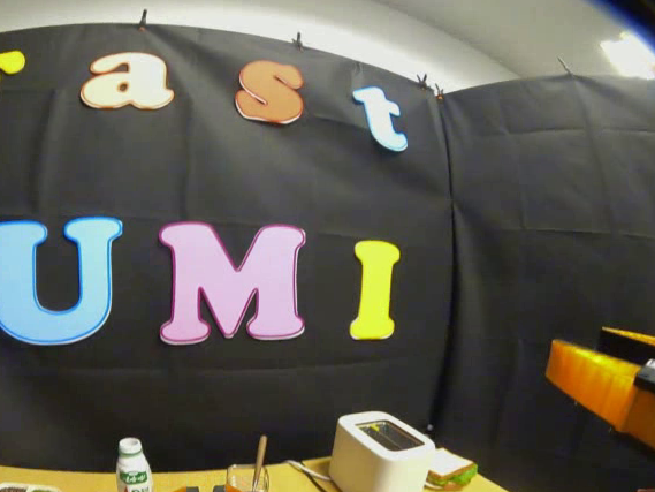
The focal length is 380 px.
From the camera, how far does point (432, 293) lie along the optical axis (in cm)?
111.2

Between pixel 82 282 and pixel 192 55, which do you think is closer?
pixel 82 282

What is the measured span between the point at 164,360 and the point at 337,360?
1.460 feet

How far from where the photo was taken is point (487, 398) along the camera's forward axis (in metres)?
0.987

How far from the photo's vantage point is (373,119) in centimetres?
113.0

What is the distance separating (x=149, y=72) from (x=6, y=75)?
39.2cm

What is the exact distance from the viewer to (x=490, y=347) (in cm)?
103.7

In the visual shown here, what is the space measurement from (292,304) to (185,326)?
0.874ft

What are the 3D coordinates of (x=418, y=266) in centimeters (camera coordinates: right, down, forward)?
(27.7, 5.9, 109.8)

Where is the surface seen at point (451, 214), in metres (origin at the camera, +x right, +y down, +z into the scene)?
(0.430, -0.134, 1.219)

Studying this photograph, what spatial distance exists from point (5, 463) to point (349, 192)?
1.199m

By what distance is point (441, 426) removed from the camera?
1039 mm

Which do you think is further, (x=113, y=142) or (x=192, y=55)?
(x=192, y=55)

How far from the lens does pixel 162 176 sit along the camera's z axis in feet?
2.561

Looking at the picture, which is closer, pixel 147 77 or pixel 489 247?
pixel 147 77

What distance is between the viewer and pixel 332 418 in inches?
35.08

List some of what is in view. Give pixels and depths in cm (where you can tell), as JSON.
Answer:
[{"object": "toaster", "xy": [381, 461], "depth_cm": 51.2}, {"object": "glass holder", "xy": [244, 479]}, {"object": "sandwich", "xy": [452, 466], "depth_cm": 58.8}, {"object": "bottle", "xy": [131, 477], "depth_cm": 40.2}]

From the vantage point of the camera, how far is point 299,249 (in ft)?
3.007
